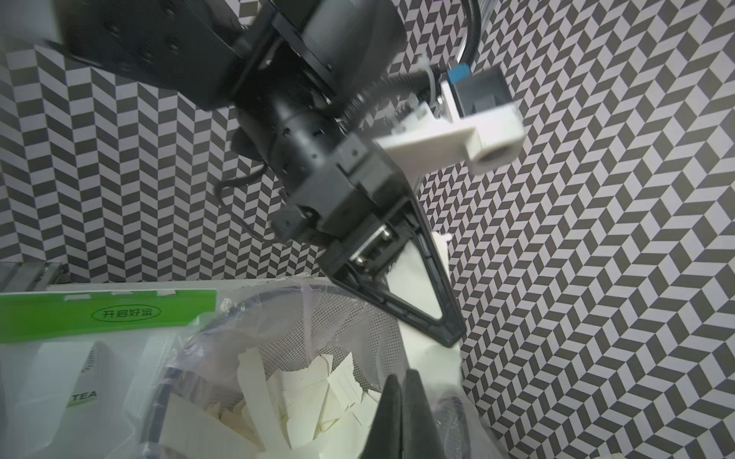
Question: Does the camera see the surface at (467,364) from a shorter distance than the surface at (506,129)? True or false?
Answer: false

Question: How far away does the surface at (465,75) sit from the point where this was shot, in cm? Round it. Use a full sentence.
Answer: Seen from the camera, the surface at (465,75) lies at a depth of 15 centimetres.

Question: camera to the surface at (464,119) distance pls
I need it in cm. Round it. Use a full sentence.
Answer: The estimated depth of the surface at (464,119) from the camera is 15 centimetres.

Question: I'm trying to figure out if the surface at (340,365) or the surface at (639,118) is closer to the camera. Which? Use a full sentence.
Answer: Looking at the surface at (340,365) and the surface at (639,118), the camera sits closer to the surface at (340,365).

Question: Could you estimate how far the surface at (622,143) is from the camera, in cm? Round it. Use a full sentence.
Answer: The surface at (622,143) is at a depth of 41 centimetres.

